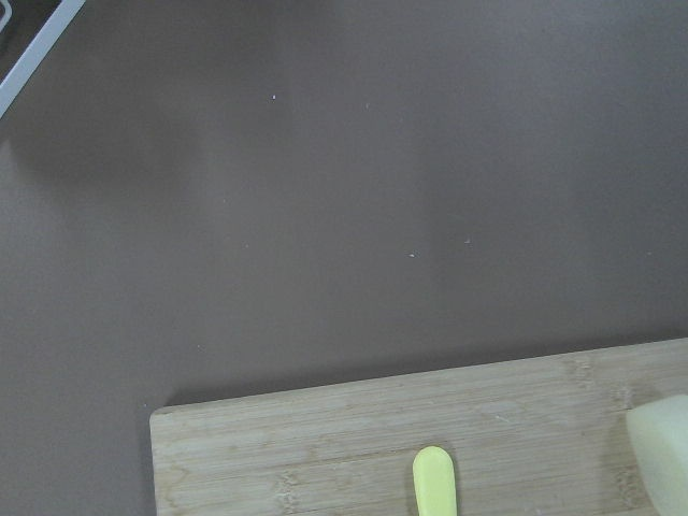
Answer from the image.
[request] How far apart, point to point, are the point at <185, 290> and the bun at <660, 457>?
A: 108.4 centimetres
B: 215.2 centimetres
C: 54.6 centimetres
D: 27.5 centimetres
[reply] D
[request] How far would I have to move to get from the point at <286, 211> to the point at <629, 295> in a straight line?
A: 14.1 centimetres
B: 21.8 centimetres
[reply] B
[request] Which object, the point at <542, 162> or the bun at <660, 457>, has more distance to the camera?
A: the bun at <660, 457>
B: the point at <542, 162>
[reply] B
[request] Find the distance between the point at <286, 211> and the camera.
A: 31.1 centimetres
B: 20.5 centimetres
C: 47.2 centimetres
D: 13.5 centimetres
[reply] A
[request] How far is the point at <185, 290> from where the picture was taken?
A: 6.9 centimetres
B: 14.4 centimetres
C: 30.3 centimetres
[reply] C
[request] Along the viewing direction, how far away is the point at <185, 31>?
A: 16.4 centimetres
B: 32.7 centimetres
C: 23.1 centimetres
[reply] B
